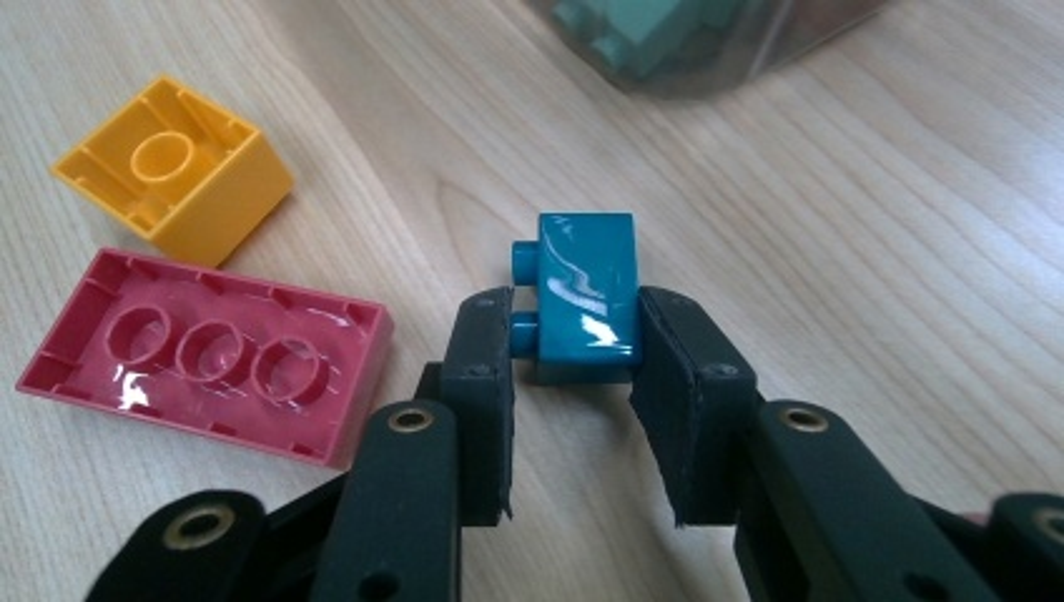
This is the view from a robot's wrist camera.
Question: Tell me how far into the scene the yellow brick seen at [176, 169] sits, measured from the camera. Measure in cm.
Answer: Maybe 11.9 centimetres.

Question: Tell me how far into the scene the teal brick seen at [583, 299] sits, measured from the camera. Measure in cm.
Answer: Maybe 9.0 centimetres.

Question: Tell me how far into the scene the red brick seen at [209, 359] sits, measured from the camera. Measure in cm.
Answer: Maybe 10.8 centimetres.

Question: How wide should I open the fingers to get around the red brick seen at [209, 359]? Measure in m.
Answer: 0.030 metres or so.

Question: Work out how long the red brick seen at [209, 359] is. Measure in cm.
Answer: I'd put the red brick seen at [209, 359] at 6.4 centimetres.

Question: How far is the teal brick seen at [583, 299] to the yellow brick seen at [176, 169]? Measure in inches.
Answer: I'd say 3.8 inches.

